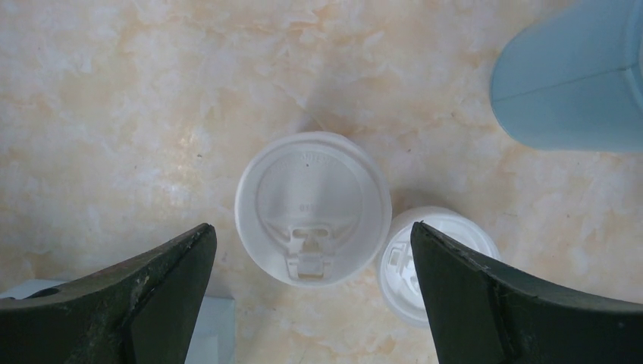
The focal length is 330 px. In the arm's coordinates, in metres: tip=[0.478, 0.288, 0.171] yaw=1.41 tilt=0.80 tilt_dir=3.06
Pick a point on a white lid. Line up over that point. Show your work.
White lid: at (313, 201)
Spot straight below the gripper: (318, 218)
Offset right in the image ≈ -0.003 m
Offset up in the image ≈ 0.010 m
Image right, in the arm's axes = (cos(yaw), sin(yaw)) = (cos(1.41), sin(1.41)) = (0.160, 0.987)
Image up, in the arm's axes = (-sin(yaw), cos(yaw)) = (-0.987, 0.160)
Move = offset right × image right + offset up × image up = -0.003 × (0.160, 0.987) + 0.010 × (-0.987, 0.160) = (-0.010, -0.001) m
Target = tip + move = (0.478, 0.288) + (-0.010, -0.001) = (0.468, 0.287) m
Length of the move = √((-0.010)² + (-0.001)²) = 0.010 m
Lined up already (within 0.02 m)? 0.010 < 0.02, so yes
